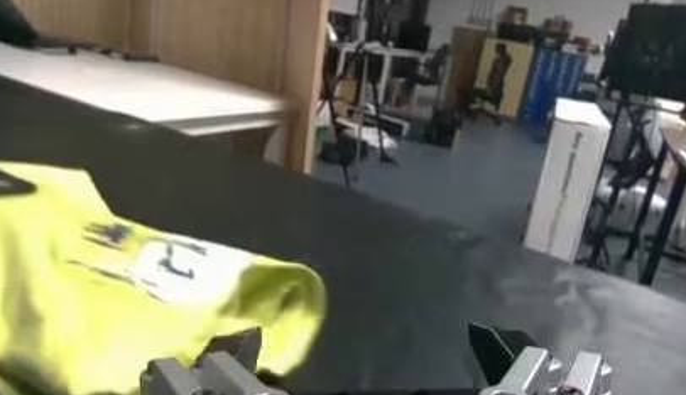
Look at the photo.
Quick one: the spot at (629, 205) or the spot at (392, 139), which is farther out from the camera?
The spot at (392, 139).
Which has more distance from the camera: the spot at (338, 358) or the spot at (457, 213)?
The spot at (457, 213).
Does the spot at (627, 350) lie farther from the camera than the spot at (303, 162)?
No.
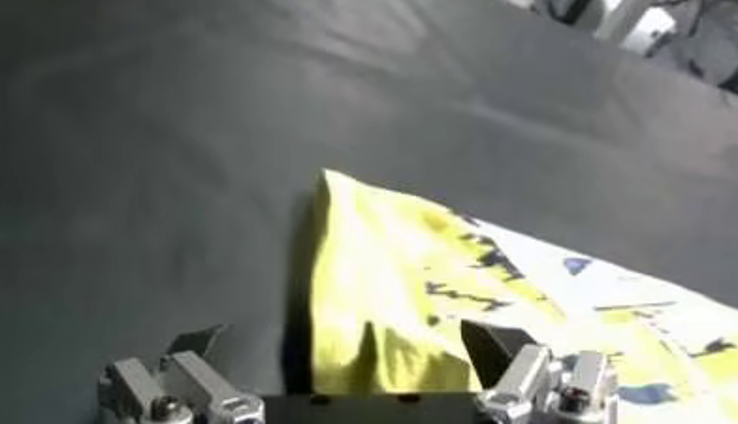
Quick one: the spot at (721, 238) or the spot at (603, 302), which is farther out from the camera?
The spot at (721, 238).
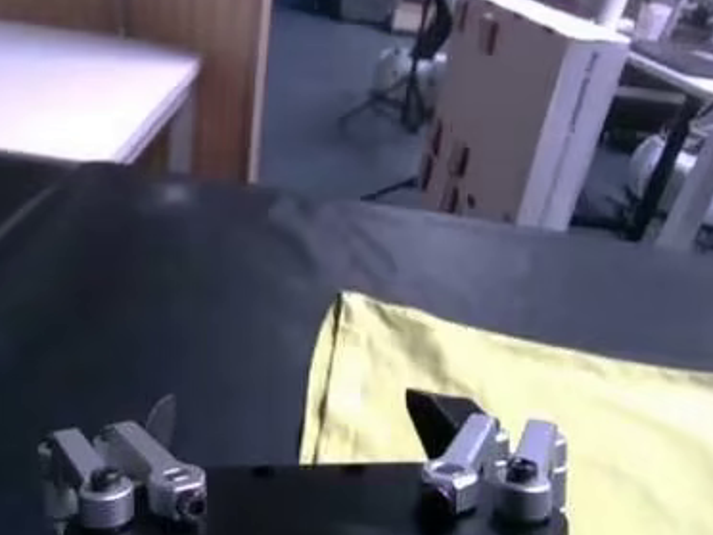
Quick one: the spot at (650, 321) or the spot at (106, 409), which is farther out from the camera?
The spot at (650, 321).
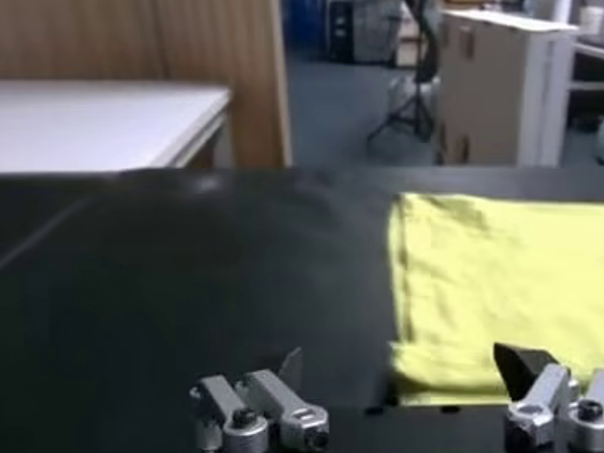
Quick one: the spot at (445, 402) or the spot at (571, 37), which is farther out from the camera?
The spot at (571, 37).
